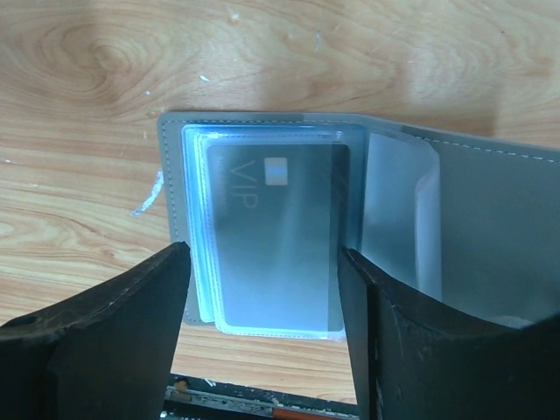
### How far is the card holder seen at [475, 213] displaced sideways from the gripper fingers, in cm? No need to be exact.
Approximately 6 cm right.

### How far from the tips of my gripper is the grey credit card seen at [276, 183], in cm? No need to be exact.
Around 3 cm, I'd say.

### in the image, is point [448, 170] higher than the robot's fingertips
Yes.

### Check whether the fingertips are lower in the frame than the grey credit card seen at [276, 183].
Yes.

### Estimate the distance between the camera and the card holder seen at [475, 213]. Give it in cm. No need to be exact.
Roughly 10 cm.

